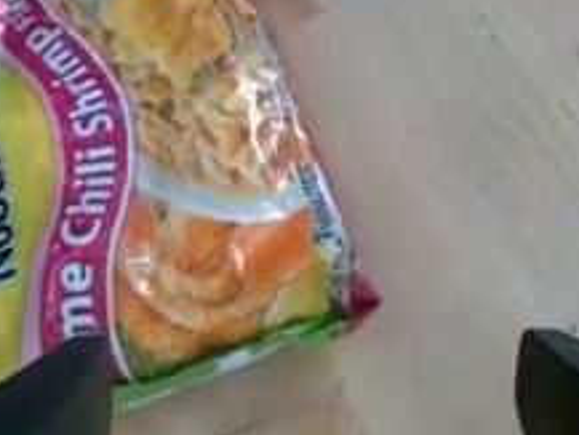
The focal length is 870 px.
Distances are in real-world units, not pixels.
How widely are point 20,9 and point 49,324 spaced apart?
0.266 ft

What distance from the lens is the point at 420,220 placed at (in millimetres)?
219

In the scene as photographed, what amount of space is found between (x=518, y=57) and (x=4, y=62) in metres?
0.130

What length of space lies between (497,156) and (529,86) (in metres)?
0.021

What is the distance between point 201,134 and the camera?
193mm

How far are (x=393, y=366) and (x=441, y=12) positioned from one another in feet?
0.318

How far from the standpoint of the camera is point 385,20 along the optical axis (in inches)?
9.43

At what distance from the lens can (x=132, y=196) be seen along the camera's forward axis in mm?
189

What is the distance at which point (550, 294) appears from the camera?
20.7 cm

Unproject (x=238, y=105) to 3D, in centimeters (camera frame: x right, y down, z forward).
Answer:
(-1.2, -2.5, 19.6)

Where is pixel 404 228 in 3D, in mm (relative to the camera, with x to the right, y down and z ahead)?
(28, 3, 218)

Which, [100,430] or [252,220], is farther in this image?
[252,220]

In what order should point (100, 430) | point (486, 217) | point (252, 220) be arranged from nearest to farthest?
point (100, 430), point (252, 220), point (486, 217)

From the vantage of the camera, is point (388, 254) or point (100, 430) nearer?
point (100, 430)

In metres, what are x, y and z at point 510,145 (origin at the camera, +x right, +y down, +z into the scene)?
(0.055, -0.018, 0.222)

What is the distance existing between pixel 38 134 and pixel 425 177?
9.5cm

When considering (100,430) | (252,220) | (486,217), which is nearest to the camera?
(100,430)

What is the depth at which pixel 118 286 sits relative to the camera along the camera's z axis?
0.600 ft

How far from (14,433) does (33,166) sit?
12.8 cm

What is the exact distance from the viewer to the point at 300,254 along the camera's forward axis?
0.187 m

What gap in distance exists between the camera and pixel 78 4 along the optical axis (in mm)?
212

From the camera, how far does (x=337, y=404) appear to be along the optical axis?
0.206 metres
